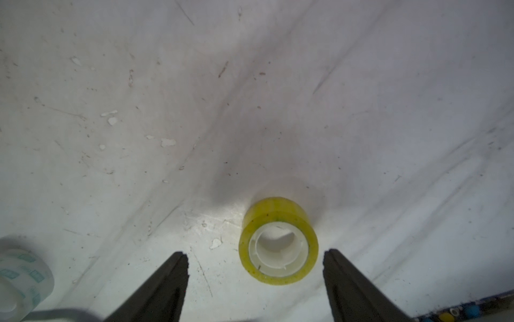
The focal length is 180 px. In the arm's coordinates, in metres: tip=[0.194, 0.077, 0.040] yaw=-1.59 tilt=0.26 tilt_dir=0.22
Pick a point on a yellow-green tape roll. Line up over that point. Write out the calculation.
Yellow-green tape roll: at (278, 241)
Where the gripper would land: (256, 243)
Error right in the picture ≈ 0.014 m
Error up in the picture ≈ -0.009 m
Picture right, in the arm's axes = (cos(yaw), sin(yaw)) = (cos(-1.59), sin(-1.59)) = (-0.019, -1.000)
Picture up, in the arm's axes = (-sin(yaw), cos(yaw)) = (1.000, -0.019)
Move = error right × picture right + error up × picture up = 0.014 × (-0.019, -1.000) + (-0.009) × (1.000, -0.019) = (-0.009, -0.014) m
Goal = tip + move = (0.194, 0.077) + (-0.009, -0.014) = (0.185, 0.063) m
Length of the move = √((-0.009)² + (-0.014)²) = 0.017 m
Lined up to begin with (within 0.02 m)? 0.017 < 0.02, so yes
